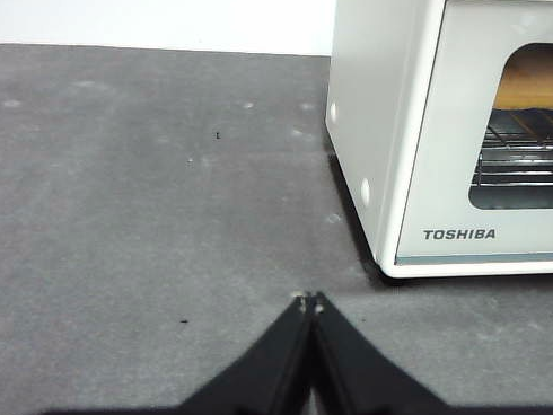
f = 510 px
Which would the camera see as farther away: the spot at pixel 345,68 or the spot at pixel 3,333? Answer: It's the spot at pixel 345,68.
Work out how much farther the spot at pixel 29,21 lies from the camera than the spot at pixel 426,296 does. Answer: That's about 15.4 inches.
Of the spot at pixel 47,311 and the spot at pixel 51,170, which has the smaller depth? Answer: I'd say the spot at pixel 47,311.
